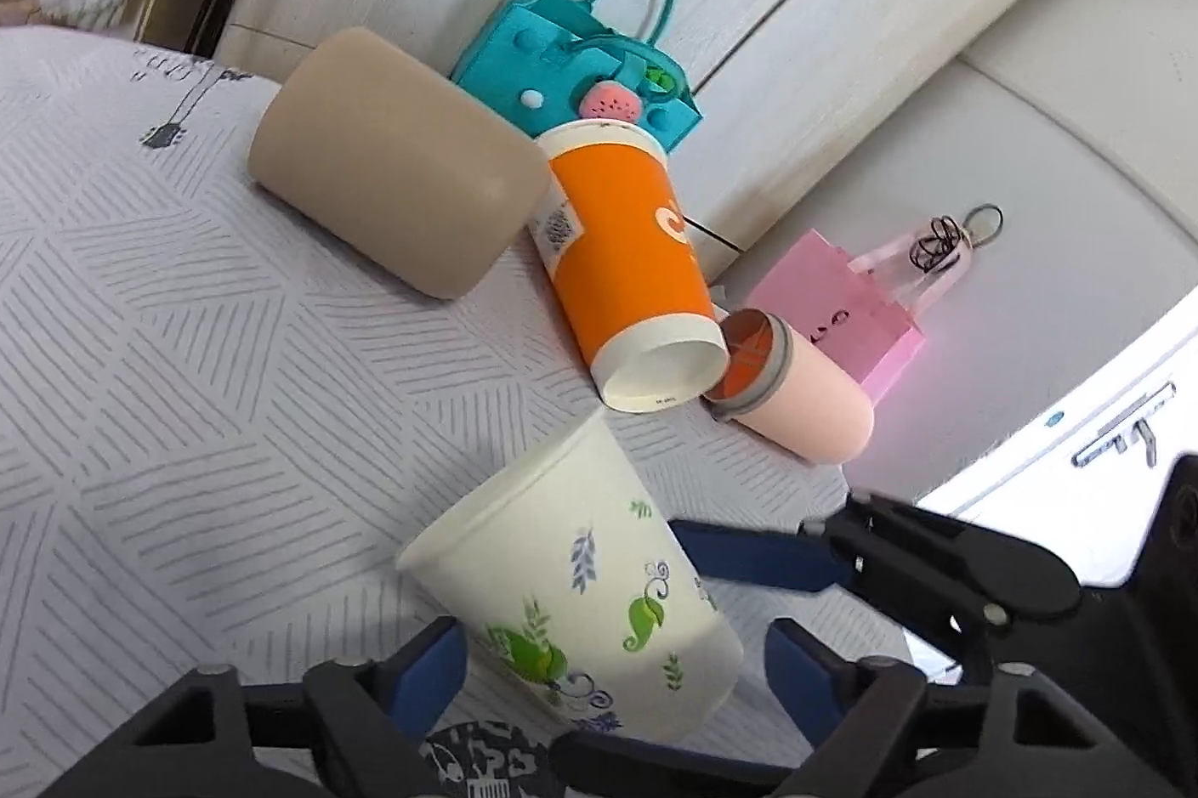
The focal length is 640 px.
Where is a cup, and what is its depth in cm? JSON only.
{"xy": [576, 601], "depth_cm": 13.8}
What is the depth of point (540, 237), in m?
0.290
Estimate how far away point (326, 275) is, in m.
0.211
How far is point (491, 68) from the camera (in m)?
0.629
